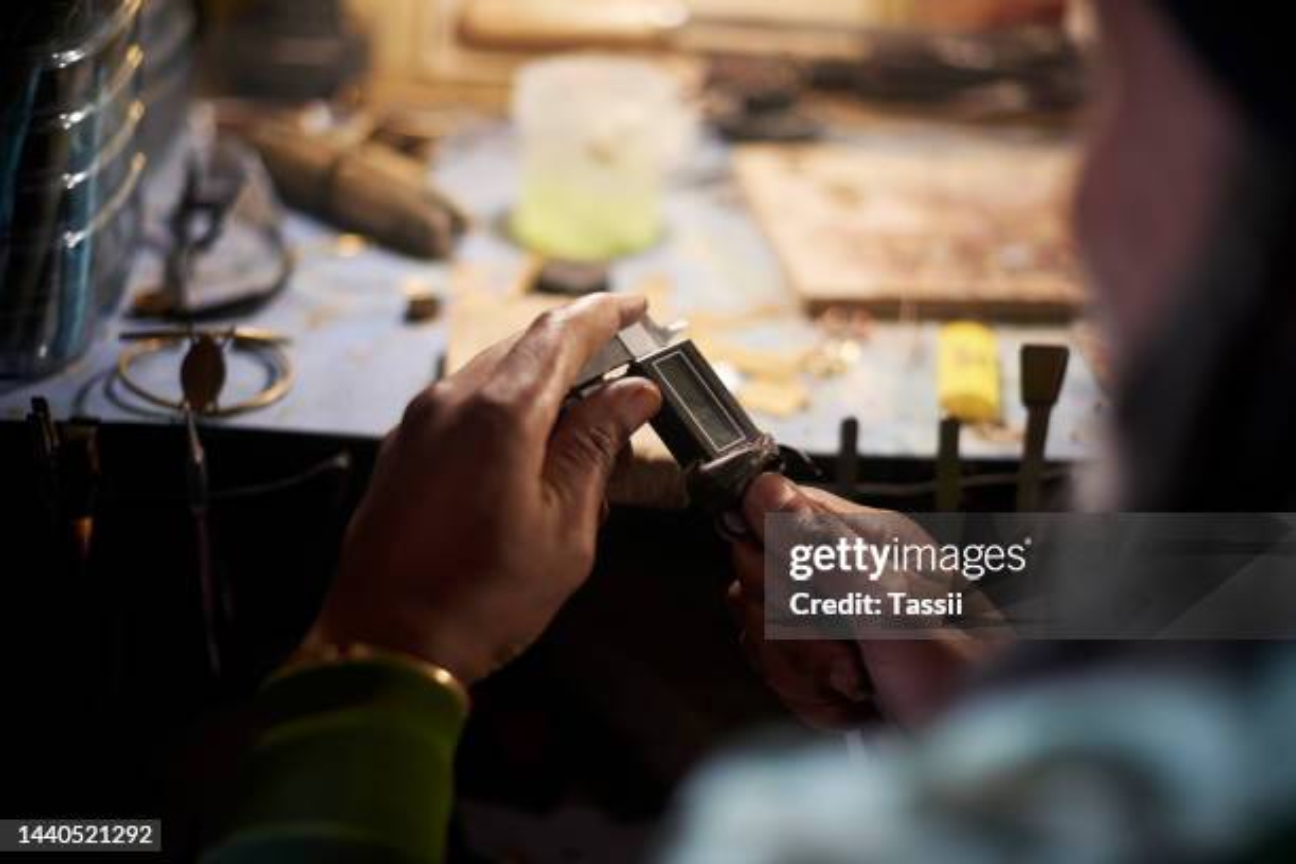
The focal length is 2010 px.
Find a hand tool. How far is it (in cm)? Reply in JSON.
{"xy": [695, 420], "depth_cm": 82.5}
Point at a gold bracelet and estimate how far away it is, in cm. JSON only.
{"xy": [373, 655], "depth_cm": 68.0}
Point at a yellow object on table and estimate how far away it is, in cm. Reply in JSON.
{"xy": [968, 373], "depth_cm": 103.1}
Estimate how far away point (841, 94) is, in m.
1.513
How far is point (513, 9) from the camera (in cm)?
150.9
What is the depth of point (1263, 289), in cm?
53.7
